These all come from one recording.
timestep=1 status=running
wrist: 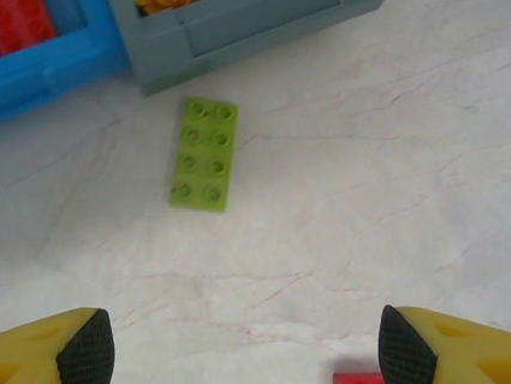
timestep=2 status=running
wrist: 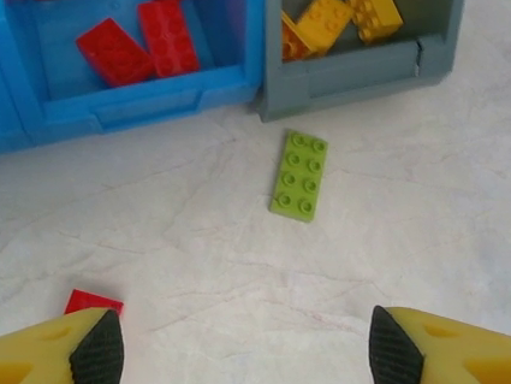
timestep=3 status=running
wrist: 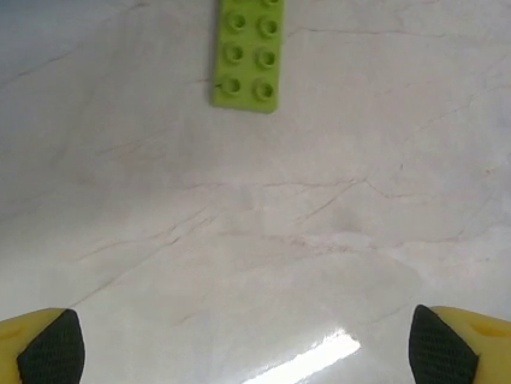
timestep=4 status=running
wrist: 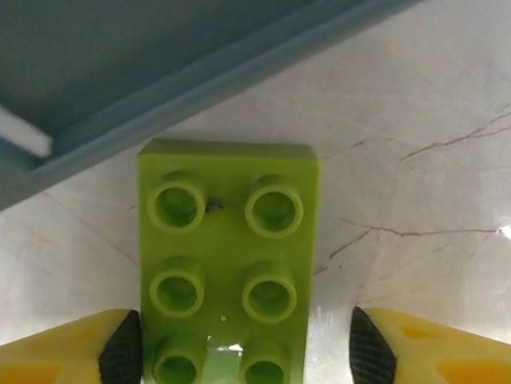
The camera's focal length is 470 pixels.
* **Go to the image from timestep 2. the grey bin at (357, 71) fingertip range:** 0.27 metres
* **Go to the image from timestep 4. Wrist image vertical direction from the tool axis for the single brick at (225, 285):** Up
